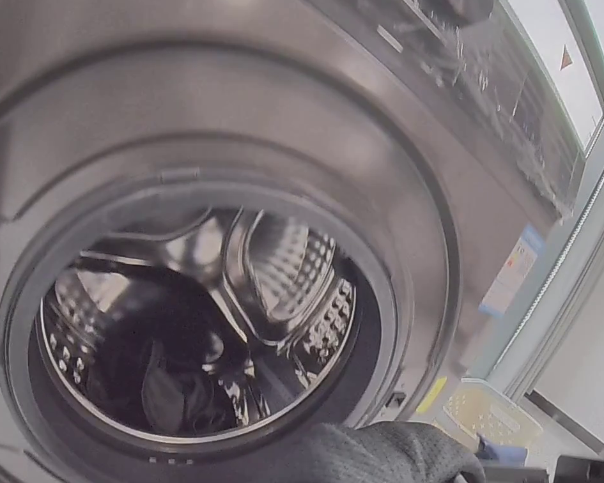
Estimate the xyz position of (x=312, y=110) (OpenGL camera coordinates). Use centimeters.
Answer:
(0.4, 7.9, -19.8)

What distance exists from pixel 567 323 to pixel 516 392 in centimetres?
58.1

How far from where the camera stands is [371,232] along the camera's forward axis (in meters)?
0.244

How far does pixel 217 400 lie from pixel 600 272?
235.9 cm

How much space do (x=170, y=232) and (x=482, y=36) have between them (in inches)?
17.12

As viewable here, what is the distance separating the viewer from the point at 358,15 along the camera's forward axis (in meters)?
0.173

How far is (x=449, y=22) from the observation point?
0.184 meters

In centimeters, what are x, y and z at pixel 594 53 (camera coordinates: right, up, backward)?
(145.5, 108.3, -119.1)

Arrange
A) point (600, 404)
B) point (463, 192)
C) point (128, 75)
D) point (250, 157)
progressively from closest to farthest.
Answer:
1. point (128, 75)
2. point (250, 157)
3. point (463, 192)
4. point (600, 404)

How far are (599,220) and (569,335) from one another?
827 mm

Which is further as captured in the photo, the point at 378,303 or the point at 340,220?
the point at 378,303

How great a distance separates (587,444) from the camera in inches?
53.56

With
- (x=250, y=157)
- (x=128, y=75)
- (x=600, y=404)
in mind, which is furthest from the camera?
(x=600, y=404)

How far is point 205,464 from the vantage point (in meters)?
0.318

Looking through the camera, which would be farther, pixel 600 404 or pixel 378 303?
pixel 600 404

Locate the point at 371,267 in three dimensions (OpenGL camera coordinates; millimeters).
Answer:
(52, -20, -251)

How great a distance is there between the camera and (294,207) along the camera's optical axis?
0.697 ft

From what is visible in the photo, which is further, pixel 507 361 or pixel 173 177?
pixel 507 361

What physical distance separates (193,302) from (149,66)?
410mm

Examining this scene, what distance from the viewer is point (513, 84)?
0.223 m

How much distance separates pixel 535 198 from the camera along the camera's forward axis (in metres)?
0.284

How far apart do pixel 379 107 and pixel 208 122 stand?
104 mm

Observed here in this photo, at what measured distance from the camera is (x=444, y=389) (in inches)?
13.93
